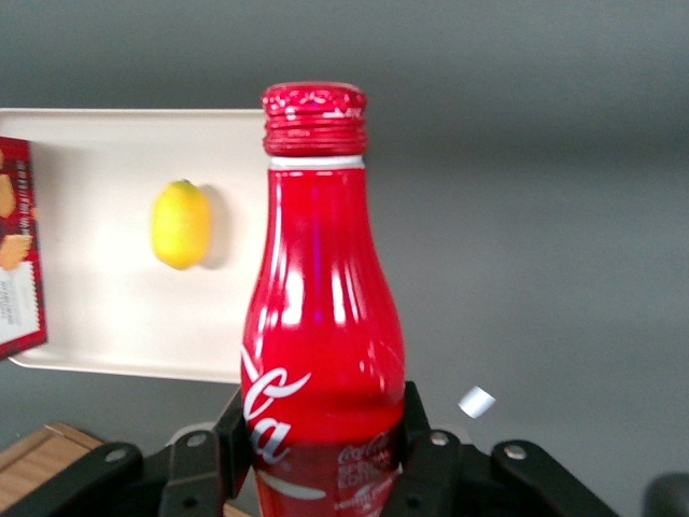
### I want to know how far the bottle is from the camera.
11.5 centimeters

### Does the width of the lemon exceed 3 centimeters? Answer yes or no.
yes

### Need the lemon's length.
7.9 centimeters

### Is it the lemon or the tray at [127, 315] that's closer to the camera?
the lemon

